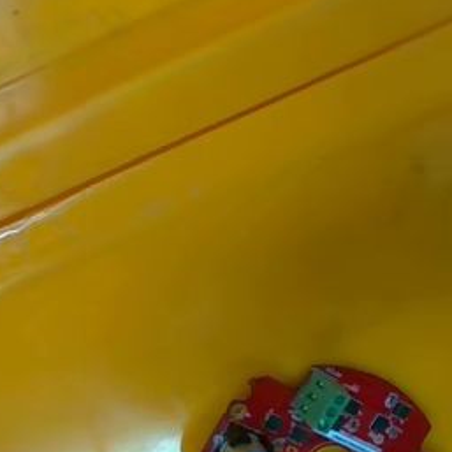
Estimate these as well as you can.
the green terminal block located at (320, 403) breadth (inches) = 0.6
